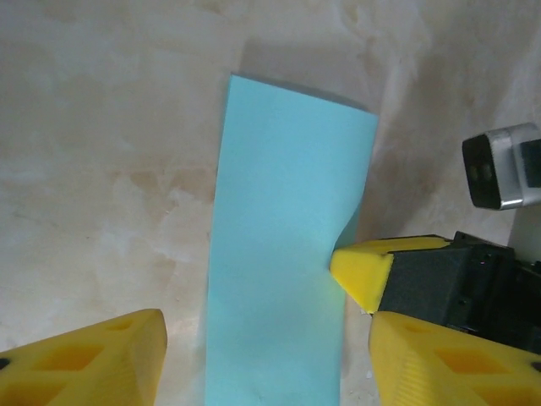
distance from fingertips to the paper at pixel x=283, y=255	84 mm
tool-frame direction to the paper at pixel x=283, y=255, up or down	down
